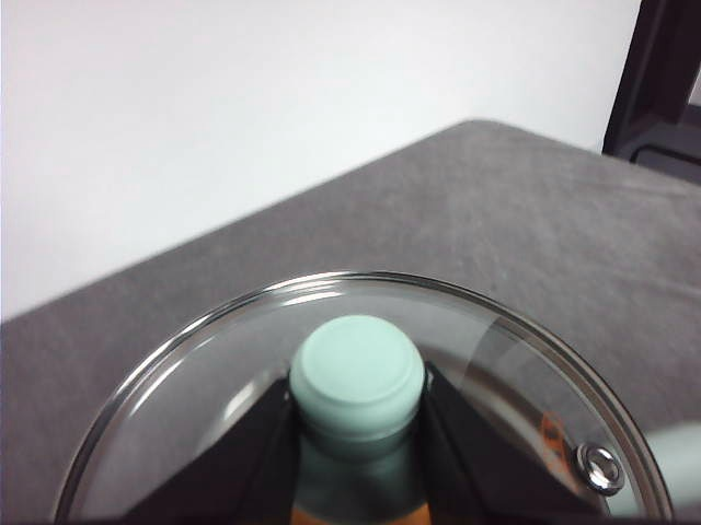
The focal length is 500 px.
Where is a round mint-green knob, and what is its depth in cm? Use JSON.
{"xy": [356, 374], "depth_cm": 10.3}
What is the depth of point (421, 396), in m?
0.10
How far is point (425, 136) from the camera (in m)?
0.79
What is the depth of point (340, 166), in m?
0.69
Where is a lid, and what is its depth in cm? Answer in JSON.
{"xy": [521, 377], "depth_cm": 16.2}
